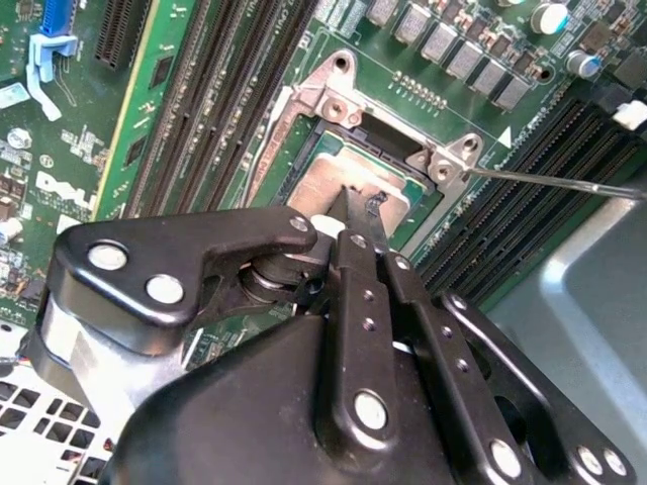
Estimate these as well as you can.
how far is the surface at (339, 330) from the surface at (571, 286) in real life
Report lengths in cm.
~13.5 centimetres

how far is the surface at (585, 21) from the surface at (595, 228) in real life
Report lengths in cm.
~8.1 centimetres

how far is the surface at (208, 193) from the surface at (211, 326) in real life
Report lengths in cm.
~7.7 centimetres

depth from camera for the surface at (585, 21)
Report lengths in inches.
About 5.0 inches from the camera.

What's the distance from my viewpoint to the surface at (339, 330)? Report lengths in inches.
I'd say 3.0 inches.

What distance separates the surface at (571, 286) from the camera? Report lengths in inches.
Maybe 6.5 inches.

